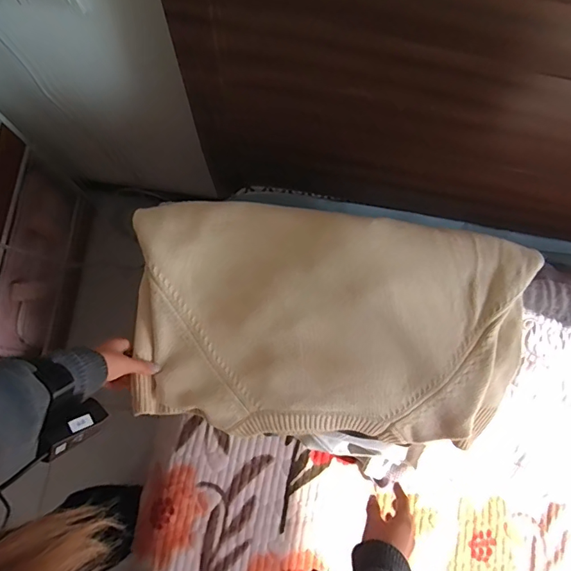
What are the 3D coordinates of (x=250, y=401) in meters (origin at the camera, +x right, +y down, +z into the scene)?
(-0.046, 0.155, 0.604)

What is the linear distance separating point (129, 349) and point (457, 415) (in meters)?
0.45

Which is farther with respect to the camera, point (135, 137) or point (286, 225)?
point (135, 137)

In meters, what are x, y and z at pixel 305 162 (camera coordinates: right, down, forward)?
(0.037, -0.222, 0.807)

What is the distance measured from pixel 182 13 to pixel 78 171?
73.1 cm

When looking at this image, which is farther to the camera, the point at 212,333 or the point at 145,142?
the point at 145,142

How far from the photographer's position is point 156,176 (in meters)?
1.25

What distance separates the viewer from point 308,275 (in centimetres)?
59.5

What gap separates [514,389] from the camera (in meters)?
0.71

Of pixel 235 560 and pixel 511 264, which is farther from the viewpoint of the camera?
pixel 235 560

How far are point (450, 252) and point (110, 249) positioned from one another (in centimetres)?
96.0

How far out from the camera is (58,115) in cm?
97.1

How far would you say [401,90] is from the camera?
0.61 m

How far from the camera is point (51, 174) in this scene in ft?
3.60

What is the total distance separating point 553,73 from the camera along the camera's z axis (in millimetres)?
527

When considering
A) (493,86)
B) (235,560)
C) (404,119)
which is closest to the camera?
(493,86)

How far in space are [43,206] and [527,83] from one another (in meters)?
1.02

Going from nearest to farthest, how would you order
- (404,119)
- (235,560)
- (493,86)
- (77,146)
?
(493,86) → (404,119) → (235,560) → (77,146)

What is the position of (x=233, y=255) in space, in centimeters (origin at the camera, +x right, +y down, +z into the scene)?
(-7.2, -4.1, 62.1)

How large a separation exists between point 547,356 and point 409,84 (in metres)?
0.48

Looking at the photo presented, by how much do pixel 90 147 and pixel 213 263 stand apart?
674 millimetres

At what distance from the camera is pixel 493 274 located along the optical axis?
1.912ft

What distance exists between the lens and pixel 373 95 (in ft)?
2.05
